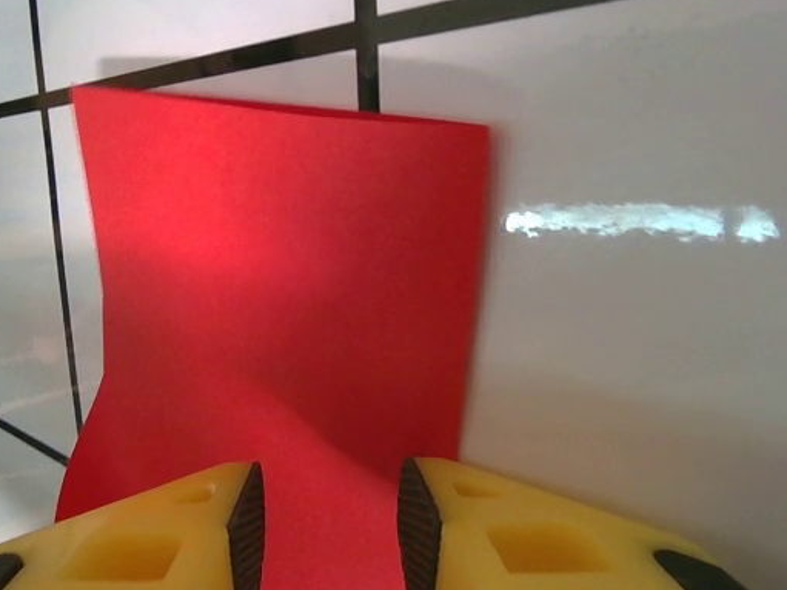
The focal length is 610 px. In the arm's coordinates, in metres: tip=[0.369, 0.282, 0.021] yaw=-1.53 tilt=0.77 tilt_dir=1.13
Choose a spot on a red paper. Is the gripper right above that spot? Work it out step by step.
Red paper: at (293, 248)
Going straight down, the gripper lands at: (372, 469)
Gap right in the image ≈ -0.014 m
Gap up in the image ≈ 0.037 m
Image right, in the arm's axes = (cos(yaw), sin(yaw)) = (cos(-1.53), sin(-1.53)) = (0.041, -0.999)
Image up, in the arm's axes = (-sin(yaw), cos(yaw)) = (0.999, 0.041)
Move = gap right × image right + gap up × image up = -0.014 × (0.041, -0.999) + 0.037 × (0.999, 0.041) = (0.036, 0.016) m
New position = tip + move = (0.369, 0.282) + (0.036, 0.016) = (0.405, 0.298) m
Distance to move = √(0.036² + 0.016²) = 0.039 m
Lined up (within 0.02 m)? 0.039 ≥ 0.02, so no
